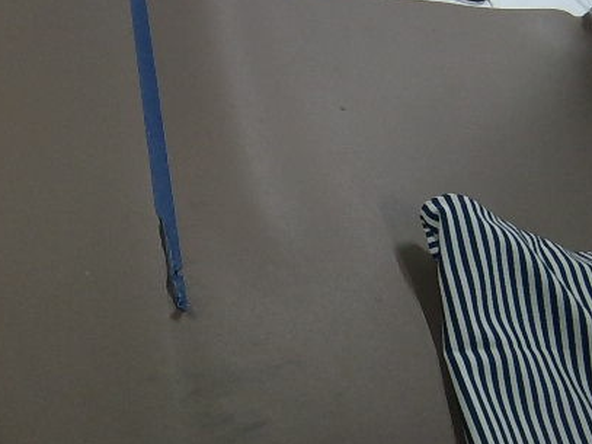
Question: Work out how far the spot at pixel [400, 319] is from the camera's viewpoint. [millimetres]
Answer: About 355 millimetres.

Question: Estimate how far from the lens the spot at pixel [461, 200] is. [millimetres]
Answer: About 377 millimetres.

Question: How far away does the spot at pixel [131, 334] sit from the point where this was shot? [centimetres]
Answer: About 30 centimetres.

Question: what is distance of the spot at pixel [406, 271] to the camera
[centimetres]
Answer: About 37 centimetres.

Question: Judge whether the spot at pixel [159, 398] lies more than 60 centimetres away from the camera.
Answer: No.

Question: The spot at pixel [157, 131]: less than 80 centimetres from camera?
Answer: Yes.

